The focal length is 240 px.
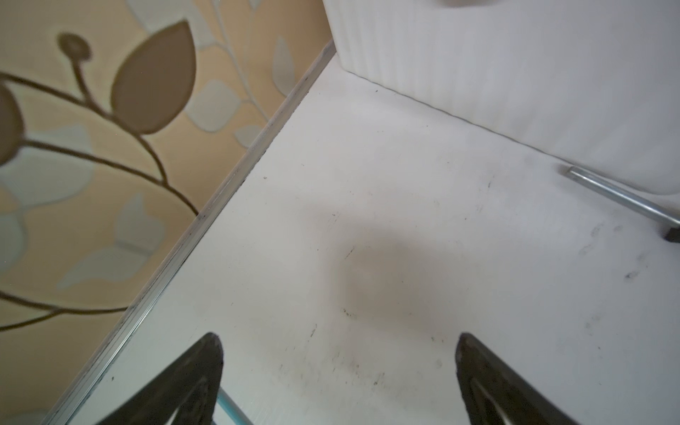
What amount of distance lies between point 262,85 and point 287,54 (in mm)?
59

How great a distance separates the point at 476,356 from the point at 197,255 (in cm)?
24.0

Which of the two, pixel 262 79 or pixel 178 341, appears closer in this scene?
pixel 178 341

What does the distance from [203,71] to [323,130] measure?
136 millimetres

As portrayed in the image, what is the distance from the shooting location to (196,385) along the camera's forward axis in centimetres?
8.0

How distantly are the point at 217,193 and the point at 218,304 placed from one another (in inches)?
6.10

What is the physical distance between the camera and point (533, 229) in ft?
0.579

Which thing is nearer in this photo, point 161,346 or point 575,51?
point 575,51

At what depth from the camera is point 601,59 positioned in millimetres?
125

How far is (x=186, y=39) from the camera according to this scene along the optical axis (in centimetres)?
22.4

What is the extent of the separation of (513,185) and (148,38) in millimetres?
326

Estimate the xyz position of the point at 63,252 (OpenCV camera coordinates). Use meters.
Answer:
(-0.243, 0.034, 0.208)

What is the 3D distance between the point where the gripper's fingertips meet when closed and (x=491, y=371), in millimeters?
52

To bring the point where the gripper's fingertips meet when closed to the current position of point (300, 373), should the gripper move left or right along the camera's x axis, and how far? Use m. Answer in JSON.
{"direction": "left", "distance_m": 0.029}

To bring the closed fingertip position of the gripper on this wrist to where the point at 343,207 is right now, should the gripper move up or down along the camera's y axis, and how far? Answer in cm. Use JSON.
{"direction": "up", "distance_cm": 5.4}

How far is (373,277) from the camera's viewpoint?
0.189m

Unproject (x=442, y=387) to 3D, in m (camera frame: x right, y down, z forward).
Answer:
(0.066, 0.105, 0.151)

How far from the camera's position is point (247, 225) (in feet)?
0.775

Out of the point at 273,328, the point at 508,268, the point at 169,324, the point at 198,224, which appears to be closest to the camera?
the point at 508,268

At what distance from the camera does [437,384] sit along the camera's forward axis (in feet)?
0.499

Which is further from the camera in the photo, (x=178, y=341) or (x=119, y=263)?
(x=119, y=263)

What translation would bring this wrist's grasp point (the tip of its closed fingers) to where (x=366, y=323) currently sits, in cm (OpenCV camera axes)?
(2.0, 2.8, 8.1)

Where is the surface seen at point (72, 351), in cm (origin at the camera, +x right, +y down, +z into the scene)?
(-27.2, 13.3, 24.1)

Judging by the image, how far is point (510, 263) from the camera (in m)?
0.171

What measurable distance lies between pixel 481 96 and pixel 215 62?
0.264 m

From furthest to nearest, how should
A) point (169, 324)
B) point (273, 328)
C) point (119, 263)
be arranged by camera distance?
1. point (119, 263)
2. point (169, 324)
3. point (273, 328)

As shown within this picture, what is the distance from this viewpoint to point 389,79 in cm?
25.0
